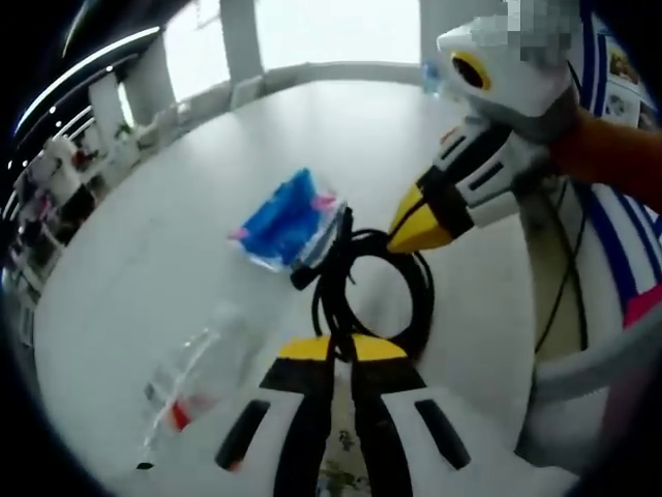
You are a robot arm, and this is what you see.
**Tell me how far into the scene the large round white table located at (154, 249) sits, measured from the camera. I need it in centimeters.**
I'd say 25.6 centimeters.

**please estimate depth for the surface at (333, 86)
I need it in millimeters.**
Roughly 1125 millimeters.

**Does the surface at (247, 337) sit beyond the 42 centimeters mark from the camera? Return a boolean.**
false

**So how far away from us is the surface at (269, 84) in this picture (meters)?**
Approximately 1.994 meters.

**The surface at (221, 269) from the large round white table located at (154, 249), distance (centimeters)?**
~16.2 centimeters

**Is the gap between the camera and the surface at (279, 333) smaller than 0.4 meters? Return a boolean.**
true

